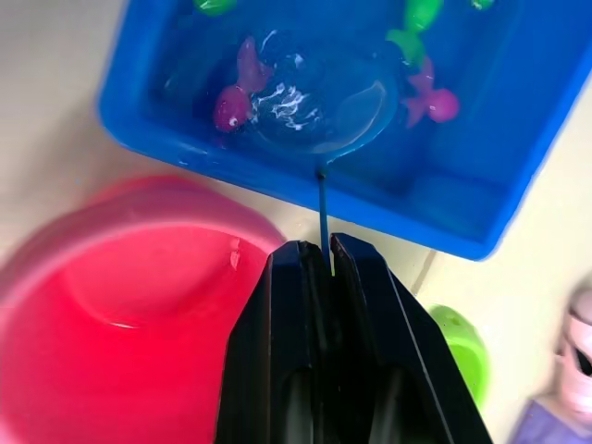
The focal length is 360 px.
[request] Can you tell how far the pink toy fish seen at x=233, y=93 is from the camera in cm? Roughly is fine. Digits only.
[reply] 16
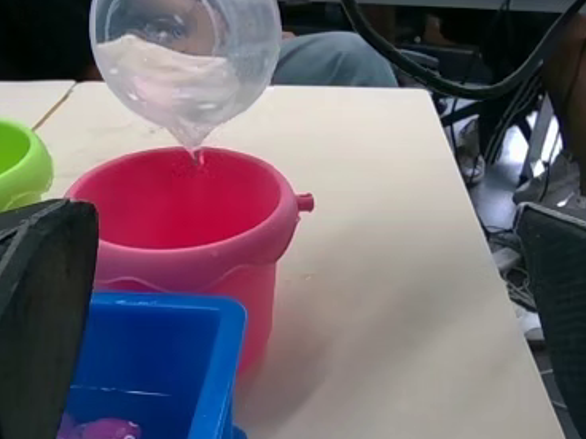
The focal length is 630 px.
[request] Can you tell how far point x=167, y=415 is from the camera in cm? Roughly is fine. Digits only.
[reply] 26
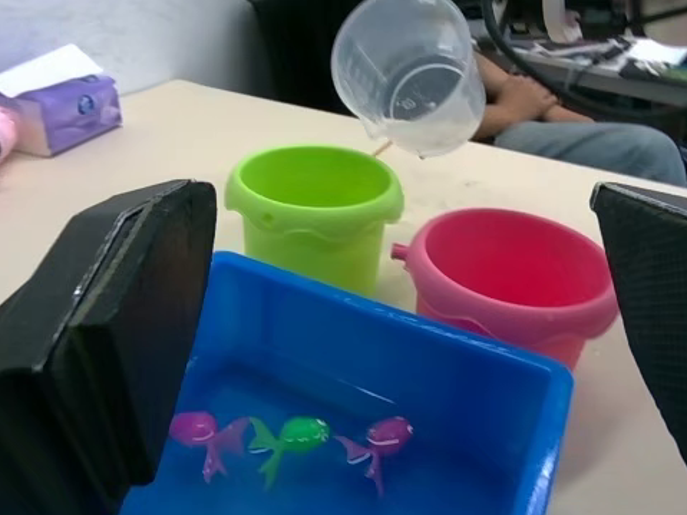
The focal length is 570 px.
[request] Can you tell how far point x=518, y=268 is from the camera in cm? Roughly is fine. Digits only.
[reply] 35
